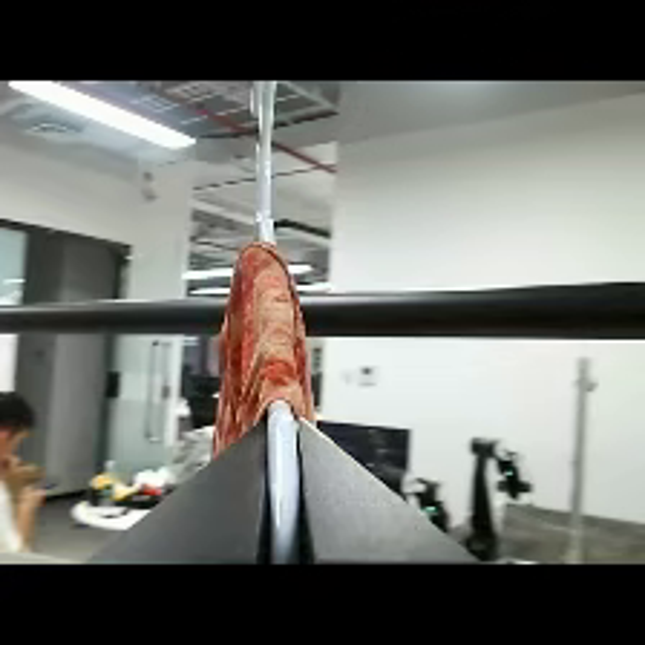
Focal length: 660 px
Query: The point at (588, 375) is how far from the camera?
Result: Looks like 2.38m.
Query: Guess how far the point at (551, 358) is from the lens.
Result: Somewhere near 2.48m.
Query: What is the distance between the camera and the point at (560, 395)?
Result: Roughly 2.43m.
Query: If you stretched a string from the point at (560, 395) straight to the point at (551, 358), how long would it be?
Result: Somewhere around 0.15m.
